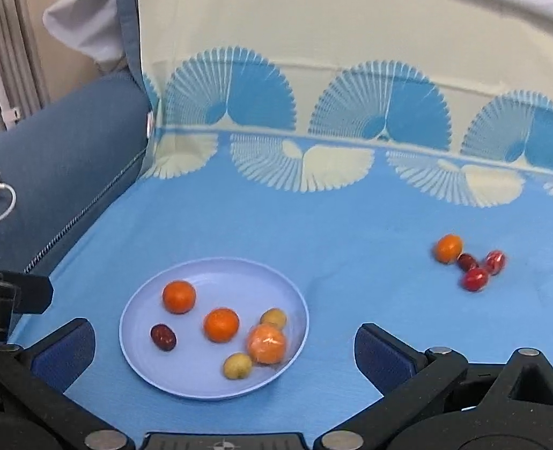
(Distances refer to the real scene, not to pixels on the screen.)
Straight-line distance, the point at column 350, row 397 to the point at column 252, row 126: 56.5cm.
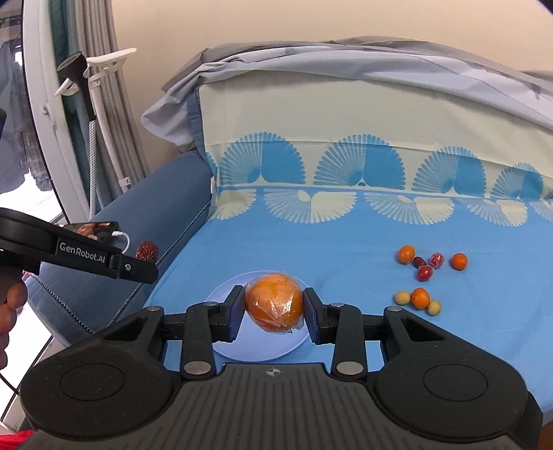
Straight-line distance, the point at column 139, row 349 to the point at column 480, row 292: 54.9cm.
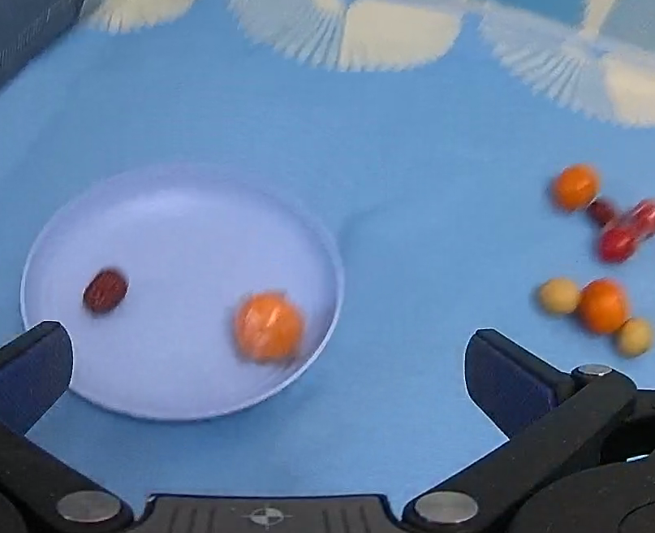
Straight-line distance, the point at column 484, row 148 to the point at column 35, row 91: 42.1cm.
